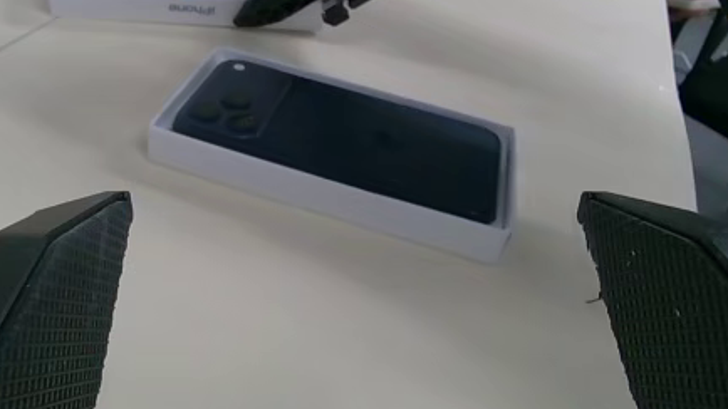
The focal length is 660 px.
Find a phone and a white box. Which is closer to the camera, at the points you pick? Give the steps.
Phone: pixel (247, 118), depth ≈ 31.7 cm
White box: pixel (473, 240), depth ≈ 28.0 cm
Compare the depths: 28.0 < 31.7
Closer: white box
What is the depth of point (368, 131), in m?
0.327
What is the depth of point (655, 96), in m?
0.426
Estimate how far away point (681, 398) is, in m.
0.076
